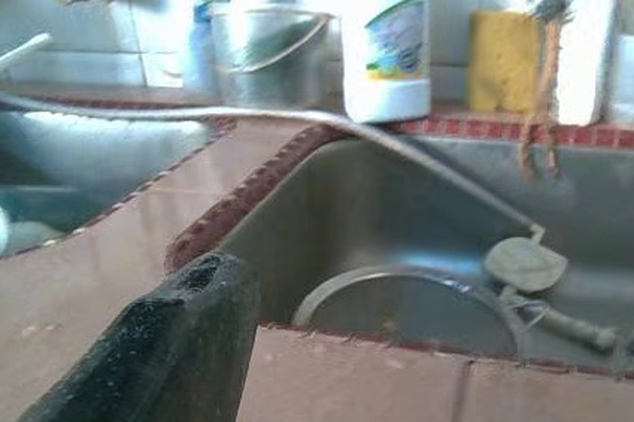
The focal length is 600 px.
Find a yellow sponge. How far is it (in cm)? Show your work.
Pixel: (504, 38)
Edge pixels: (502, 110), (506, 12)
Size in the image = sqrt((506 - 502)^2 + (110 - 12)^2) = 98 px
Actual size ≈ 8.6 cm
Distance = focal length * actual size / size in the image = 600 * 8.6 / 98 = 52.7 cm
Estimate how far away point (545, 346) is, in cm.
50.7
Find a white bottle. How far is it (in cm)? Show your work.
Pixel: (385, 35)
Edge pixels: (345, 10), (428, 11)
Size in the image = sqrt((428 - 345)^2 + (11 - 10)^2) = 83 px
Actual size ≈ 7.0 cm
Distance = focal length * actual size / size in the image = 600 * 7.0 / 83 = 50.6 cm
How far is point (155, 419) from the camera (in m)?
0.06
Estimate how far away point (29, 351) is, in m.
0.26
